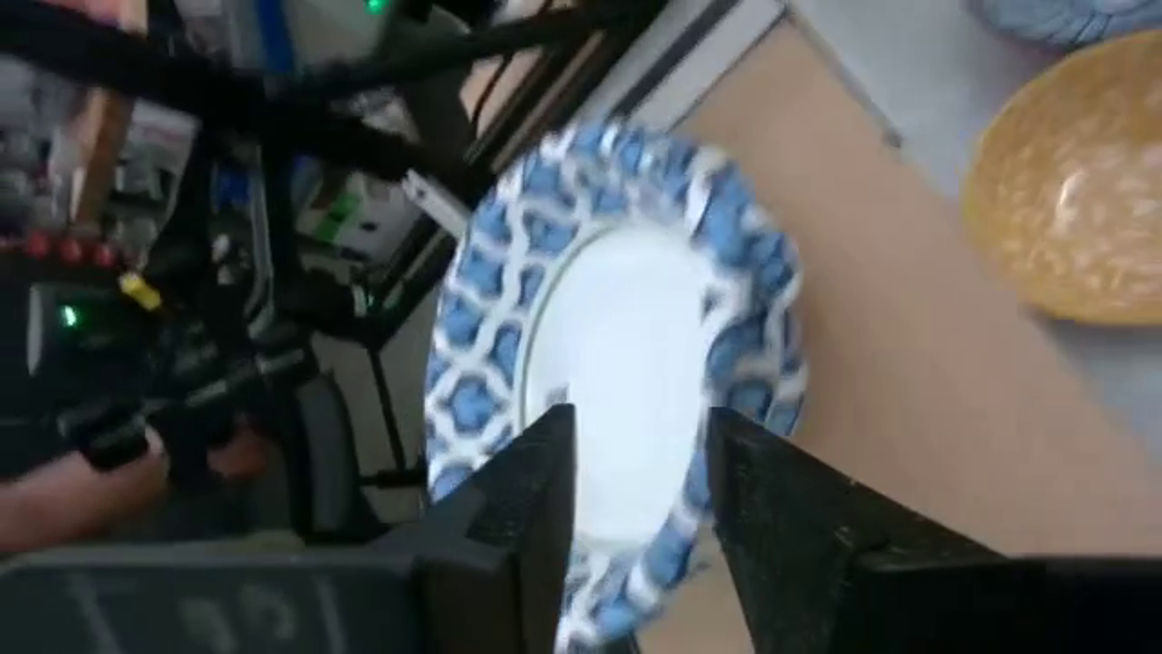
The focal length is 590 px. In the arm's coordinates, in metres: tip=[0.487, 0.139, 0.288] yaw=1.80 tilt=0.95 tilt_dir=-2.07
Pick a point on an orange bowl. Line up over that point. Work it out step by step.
Orange bowl: at (1063, 184)
Spot straight below the gripper: (902, 443)
Gap right in the image ≈ 0.044 m
Gap up in the image ≈ 0.126 m
Image right, in the arm's axes = (cos(yaw), sin(yaw)) = (cos(1.80), sin(1.80)) = (-0.227, 0.974)
Image up, in the arm's axes = (-sin(yaw), cos(yaw)) = (-0.974, -0.227)
Move = gap right × image right + gap up × image up = 0.044 × (-0.227, 0.974) + 0.126 × (-0.974, -0.227) = (-0.133, 0.014) m
Target = tip + move = (0.487, 0.139) + (-0.133, 0.014) = (0.354, 0.153) m
Distance to move = √((-0.133)² + 0.014²) = 0.134 m
Already lined up (within 0.02 m)? 0.134 ≥ 0.02, so no
